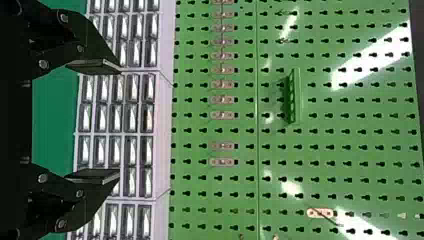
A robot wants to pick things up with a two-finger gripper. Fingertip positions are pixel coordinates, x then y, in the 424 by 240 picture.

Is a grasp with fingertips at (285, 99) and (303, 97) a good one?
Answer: Yes

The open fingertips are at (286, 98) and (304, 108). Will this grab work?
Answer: Yes

